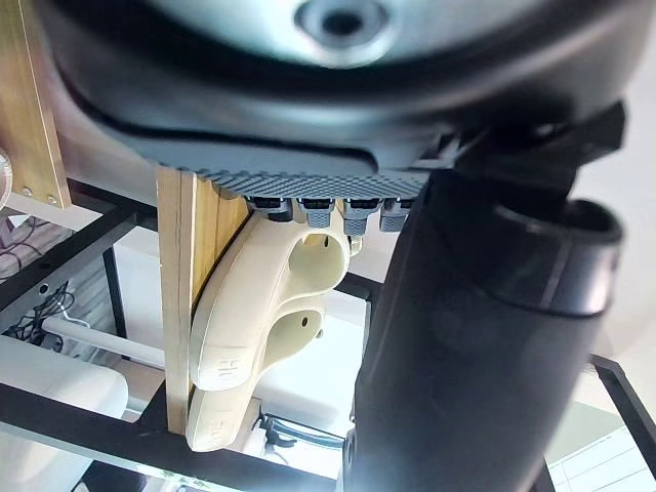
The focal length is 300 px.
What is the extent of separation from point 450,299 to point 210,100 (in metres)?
0.048

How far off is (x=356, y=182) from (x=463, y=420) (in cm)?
4.8

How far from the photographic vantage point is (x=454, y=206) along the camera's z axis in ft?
0.164

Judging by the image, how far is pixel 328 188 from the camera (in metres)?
0.069

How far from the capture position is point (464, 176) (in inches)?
1.96

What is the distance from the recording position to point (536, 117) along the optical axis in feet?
0.152

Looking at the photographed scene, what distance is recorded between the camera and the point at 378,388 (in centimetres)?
6.4

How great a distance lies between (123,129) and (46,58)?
0.385 m

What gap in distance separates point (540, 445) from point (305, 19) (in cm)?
7.5

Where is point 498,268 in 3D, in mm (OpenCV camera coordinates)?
(23, 1, 45)

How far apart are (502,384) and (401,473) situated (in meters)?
0.028

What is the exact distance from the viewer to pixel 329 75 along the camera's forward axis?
42mm

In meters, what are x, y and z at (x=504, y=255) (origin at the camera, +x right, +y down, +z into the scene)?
(0.024, -0.001, 0.044)

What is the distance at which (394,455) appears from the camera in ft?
0.200

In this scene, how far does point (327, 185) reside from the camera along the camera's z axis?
0.067 metres

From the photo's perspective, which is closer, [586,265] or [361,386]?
[586,265]

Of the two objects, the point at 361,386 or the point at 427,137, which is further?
the point at 361,386

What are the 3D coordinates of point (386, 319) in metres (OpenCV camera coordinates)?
(0.009, 0.012, 0.062)

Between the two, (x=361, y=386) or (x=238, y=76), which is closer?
(x=238, y=76)

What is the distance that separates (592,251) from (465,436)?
36 mm

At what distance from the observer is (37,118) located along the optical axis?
0.312m
